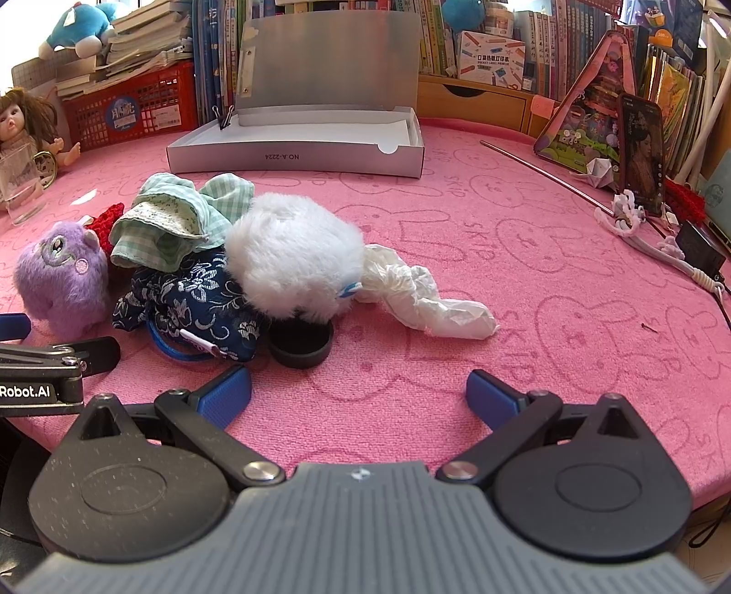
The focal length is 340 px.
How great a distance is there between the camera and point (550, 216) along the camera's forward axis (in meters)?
0.296

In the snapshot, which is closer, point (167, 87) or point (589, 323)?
point (589, 323)

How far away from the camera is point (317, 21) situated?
0.445 metres

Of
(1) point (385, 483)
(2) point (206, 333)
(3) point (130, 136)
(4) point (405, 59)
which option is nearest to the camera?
(1) point (385, 483)

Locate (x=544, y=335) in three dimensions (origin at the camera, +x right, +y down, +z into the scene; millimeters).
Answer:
(107, 26, 179)

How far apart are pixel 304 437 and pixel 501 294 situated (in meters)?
0.149

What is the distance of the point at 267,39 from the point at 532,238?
0.542 meters

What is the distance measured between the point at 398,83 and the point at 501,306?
0.447 m

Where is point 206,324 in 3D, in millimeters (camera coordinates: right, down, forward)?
(-74, 16, 149)

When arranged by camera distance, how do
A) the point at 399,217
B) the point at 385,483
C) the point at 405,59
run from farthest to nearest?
1. the point at 405,59
2. the point at 399,217
3. the point at 385,483

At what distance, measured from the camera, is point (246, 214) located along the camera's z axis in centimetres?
16.3

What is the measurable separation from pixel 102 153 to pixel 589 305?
0.804 meters

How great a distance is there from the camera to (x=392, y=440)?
5.33 inches

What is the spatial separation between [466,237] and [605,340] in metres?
0.132

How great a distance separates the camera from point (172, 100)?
0.503 meters

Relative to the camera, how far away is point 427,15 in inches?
18.28

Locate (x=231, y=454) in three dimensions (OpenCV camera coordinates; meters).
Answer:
(-0.028, 0.034, 0.062)

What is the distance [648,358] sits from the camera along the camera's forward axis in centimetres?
16.2

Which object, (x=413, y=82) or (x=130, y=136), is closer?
(x=413, y=82)

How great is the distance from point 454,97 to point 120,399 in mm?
611

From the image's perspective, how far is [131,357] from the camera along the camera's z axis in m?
0.156

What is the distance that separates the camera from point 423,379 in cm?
15.9

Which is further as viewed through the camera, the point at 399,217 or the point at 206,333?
the point at 399,217
